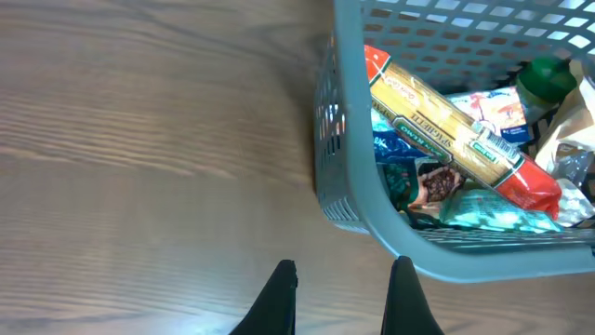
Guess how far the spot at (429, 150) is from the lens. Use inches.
Maybe 13.9 inches.

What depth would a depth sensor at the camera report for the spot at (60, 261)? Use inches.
Roughly 14.5 inches from the viewpoint.

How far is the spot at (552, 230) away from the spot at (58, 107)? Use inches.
My estimate is 24.8 inches.

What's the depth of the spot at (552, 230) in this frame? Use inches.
About 12.8 inches.

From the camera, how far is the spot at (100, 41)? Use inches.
Depth: 17.5 inches.

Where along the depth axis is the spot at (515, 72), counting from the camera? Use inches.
Close to 17.2 inches.

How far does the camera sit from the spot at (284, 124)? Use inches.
About 18.5 inches.

